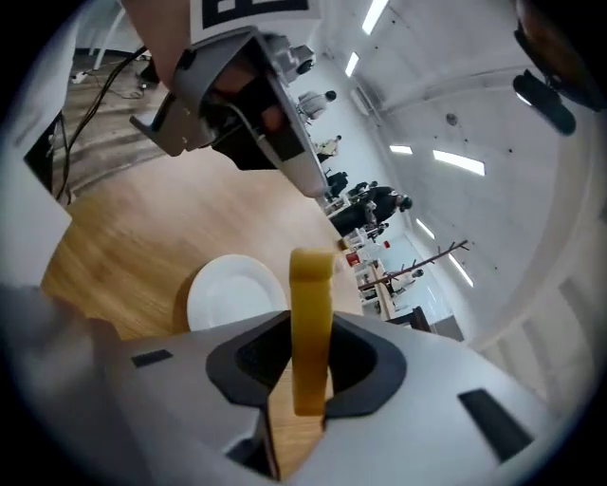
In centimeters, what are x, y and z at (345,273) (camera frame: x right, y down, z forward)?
(17.7, 14.7, 64.0)

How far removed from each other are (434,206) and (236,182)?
20.762 feet

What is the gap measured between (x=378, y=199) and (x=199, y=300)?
2.470 meters

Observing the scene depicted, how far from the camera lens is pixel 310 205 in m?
0.656

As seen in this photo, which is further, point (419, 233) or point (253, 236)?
point (419, 233)

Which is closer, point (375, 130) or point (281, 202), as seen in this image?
point (281, 202)

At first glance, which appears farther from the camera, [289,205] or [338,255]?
[338,255]

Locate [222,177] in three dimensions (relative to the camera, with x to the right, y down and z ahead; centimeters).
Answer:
(-17.0, -12.8, 24.8)

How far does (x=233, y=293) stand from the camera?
0.178 m

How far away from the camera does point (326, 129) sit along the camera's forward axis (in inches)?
165.73

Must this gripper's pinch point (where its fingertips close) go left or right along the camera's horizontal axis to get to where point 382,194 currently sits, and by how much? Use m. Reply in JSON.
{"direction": "right", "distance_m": 1.219}

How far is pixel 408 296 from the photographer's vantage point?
4.173 metres

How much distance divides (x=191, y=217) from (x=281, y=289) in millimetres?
181

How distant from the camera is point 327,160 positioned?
15.850 feet

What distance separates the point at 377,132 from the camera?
3.970m

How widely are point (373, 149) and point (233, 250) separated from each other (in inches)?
230.54

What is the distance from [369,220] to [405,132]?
12.402 feet

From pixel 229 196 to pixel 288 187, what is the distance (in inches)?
12.57

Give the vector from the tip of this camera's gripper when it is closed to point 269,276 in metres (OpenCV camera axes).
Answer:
(-0.056, 0.006, 0.128)

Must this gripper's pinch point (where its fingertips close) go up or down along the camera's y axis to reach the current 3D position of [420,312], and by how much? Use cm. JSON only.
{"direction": "down", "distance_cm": 27.3}

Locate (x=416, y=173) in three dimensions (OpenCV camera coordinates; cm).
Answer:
(387.3, -243.6, 405.3)

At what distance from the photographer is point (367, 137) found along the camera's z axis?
4143 mm

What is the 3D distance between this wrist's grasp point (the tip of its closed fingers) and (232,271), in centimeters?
12.6

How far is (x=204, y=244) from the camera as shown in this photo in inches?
6.69

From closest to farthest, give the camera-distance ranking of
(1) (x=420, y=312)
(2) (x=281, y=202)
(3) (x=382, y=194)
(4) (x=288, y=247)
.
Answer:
(4) (x=288, y=247) → (2) (x=281, y=202) → (1) (x=420, y=312) → (3) (x=382, y=194)

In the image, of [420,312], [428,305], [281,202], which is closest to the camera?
[281,202]

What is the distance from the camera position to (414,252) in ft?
16.080
